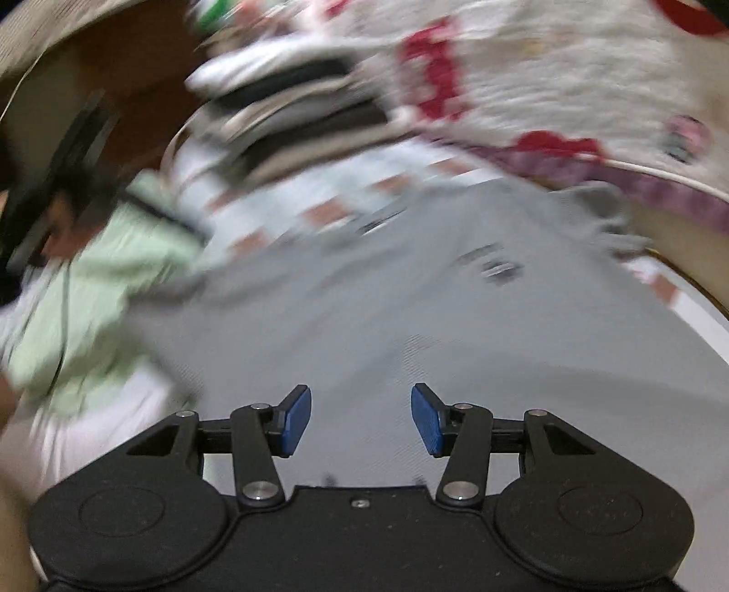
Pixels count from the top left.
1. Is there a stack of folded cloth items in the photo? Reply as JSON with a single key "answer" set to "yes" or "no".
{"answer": "yes"}
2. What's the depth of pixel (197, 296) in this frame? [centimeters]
36.2
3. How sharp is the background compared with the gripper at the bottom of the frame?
Blurry, while the gripper is sharp
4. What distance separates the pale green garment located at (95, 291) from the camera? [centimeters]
42.2
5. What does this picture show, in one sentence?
A black gripper with blue finger pads faces a grey garment spread out on a checked surface, with a pile of folded cloth behind it and pale green fabric to the left.
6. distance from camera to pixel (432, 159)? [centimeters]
60.0
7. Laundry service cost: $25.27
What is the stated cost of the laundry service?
The laundry service costs $25.27.
